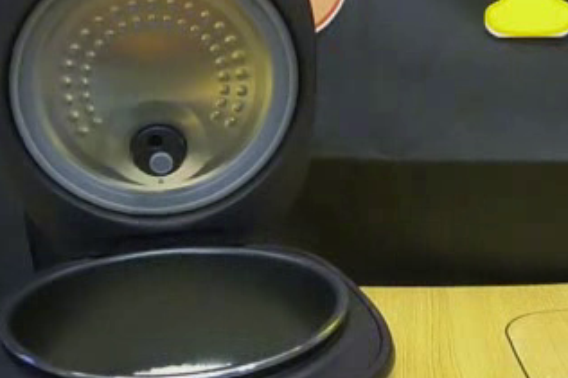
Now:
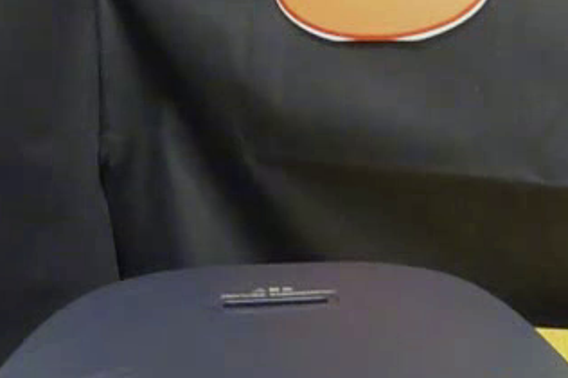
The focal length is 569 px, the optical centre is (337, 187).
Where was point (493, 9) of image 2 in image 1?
[343, 20]
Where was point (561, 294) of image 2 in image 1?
[409, 254]
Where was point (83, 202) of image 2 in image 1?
out of view
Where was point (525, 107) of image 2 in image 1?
[369, 98]
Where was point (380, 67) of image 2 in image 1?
hidden
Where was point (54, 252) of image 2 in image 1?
out of view
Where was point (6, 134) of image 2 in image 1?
out of view
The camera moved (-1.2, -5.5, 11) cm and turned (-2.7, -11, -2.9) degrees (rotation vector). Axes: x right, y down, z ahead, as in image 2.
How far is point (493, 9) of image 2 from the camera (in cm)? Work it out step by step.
Match in image 1: (343, 20)
Lens distortion: too large to triangulate
Depth ≈ 51.7 cm
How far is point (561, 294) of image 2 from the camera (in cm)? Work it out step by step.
Match in image 1: (409, 254)
Lens distortion: too large to triangulate
Depth ≈ 55.2 cm
